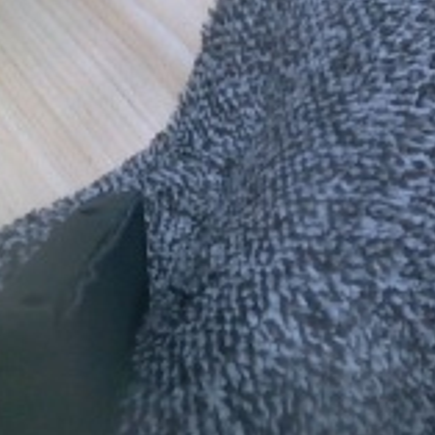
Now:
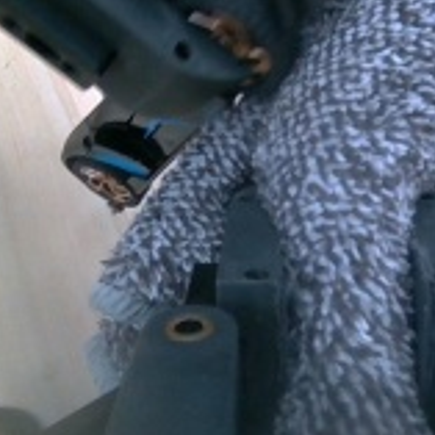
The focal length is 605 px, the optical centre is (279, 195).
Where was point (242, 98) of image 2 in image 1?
moved
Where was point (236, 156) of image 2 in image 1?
moved
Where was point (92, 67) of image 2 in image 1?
moved
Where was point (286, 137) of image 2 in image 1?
moved
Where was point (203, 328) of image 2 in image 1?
on the gripper
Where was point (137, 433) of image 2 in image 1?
on the gripper
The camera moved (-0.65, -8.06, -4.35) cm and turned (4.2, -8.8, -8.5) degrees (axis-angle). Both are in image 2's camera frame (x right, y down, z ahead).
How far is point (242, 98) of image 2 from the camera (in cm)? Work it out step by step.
In image 1: it moved, so can't triangulate
Depth: about 9.5 cm
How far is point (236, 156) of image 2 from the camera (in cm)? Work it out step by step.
In image 1: it moved, so can't triangulate
Depth: about 9.5 cm
